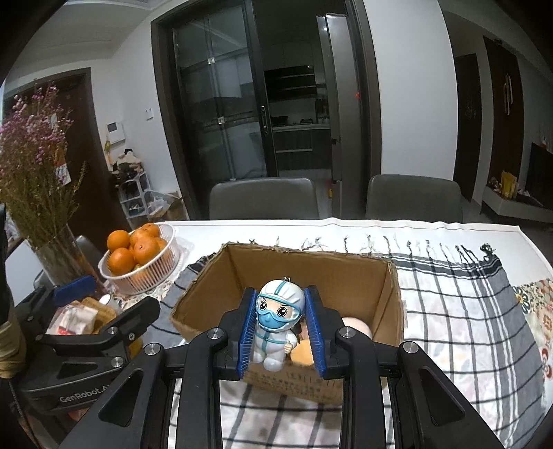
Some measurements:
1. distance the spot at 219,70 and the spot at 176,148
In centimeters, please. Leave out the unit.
70
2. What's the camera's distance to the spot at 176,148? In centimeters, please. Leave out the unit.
144
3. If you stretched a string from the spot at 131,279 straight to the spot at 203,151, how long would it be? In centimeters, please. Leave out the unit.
141
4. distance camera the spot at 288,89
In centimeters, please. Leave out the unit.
275
